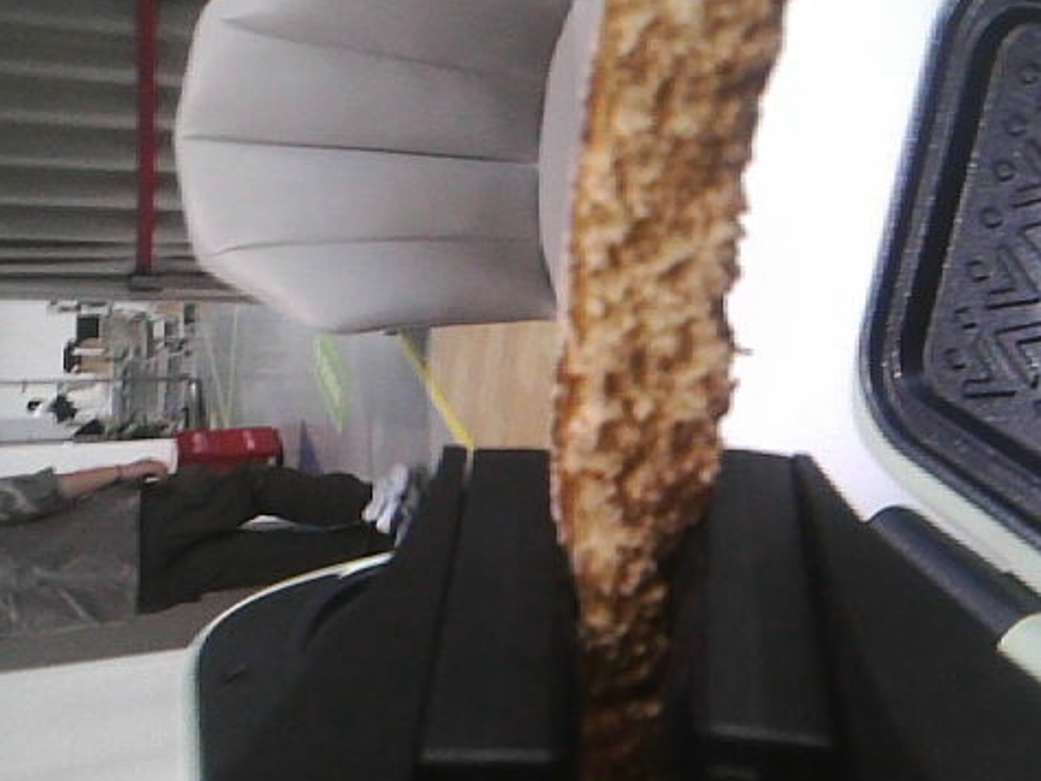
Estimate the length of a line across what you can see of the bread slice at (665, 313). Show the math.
True size ≈ 1.4 cm
Opposite edges: (571, 299), (727, 323)
Size in the image = sqrt((727 - 571)^2 + (323 - 299)^2) = 158 px
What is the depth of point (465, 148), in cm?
145.3
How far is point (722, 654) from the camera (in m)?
0.085
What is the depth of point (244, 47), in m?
1.344
